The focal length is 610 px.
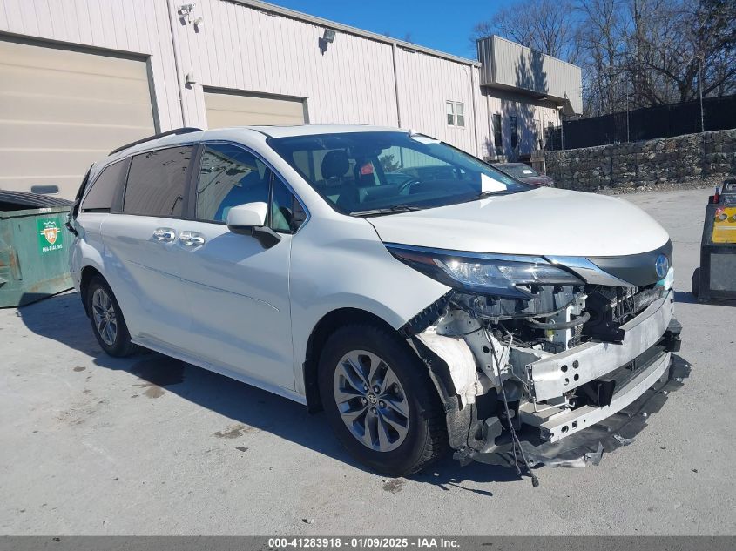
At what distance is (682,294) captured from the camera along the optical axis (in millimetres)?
6477

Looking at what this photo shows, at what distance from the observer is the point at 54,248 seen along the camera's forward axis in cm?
883

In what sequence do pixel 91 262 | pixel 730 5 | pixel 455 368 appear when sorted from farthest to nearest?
pixel 730 5
pixel 91 262
pixel 455 368

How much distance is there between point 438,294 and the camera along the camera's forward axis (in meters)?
2.77

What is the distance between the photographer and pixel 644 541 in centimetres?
258

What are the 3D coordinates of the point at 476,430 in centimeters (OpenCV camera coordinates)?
(51, 73, 289)

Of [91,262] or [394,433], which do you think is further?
[91,262]

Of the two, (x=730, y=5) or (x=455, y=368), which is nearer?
(x=455, y=368)

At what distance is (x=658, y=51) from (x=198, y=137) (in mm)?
27946

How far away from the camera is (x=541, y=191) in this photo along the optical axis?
4.10 m

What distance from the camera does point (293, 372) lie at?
138 inches

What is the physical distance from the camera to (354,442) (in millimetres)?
3314

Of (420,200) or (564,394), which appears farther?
(420,200)

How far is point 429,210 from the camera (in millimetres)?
3326

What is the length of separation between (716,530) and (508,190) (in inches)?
89.3

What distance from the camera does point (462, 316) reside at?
2.83 meters

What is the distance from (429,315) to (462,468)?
3.33ft

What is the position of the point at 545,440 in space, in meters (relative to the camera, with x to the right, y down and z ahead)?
(0.81, 0.75, 2.79)

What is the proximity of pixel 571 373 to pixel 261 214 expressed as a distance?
5.95ft

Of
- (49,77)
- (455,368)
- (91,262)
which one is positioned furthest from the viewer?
(49,77)

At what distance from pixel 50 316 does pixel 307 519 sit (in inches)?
235

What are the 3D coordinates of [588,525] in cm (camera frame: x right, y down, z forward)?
(98, 111, 271)

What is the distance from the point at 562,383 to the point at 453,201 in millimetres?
1311
